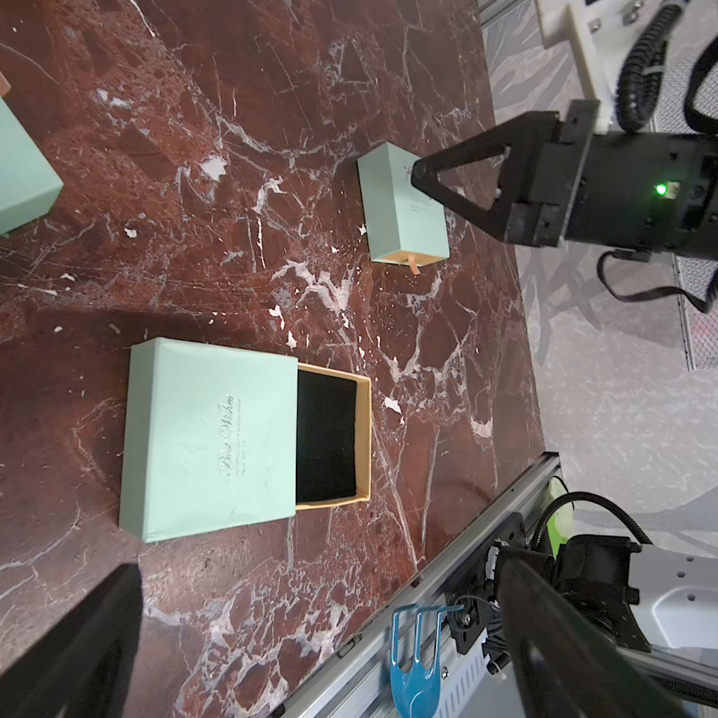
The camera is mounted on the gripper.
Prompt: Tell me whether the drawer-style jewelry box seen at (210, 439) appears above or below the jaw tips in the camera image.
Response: Above.

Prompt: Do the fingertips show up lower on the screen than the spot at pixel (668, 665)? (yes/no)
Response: No.

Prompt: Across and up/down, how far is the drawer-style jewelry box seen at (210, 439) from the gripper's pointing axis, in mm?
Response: 57 mm left, 45 mm down.

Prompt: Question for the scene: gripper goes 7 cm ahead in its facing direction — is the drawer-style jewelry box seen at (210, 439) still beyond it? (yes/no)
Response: Yes.

